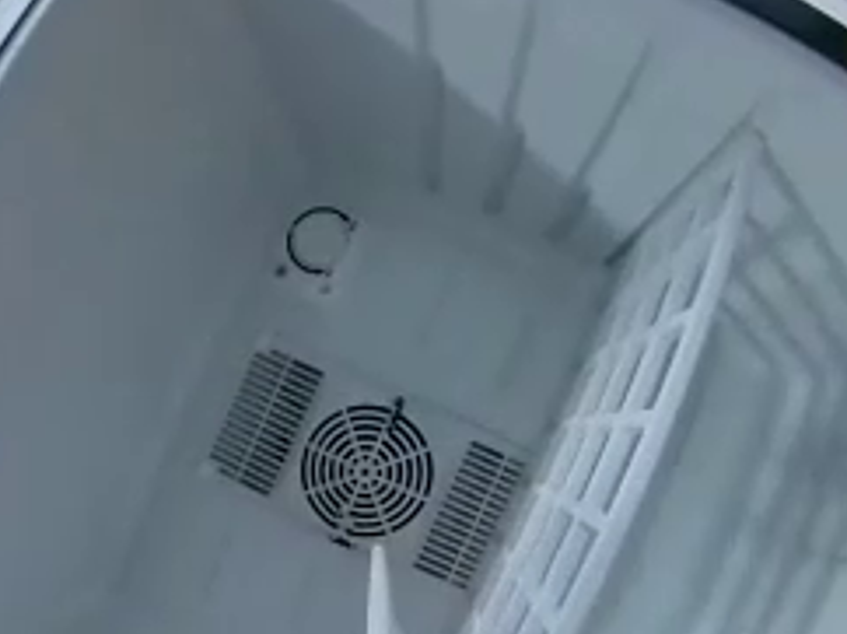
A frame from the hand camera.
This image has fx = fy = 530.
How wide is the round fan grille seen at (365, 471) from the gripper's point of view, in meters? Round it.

0.08 m, roughly.

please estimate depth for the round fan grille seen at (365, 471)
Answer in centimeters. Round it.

Close to 32 cm.

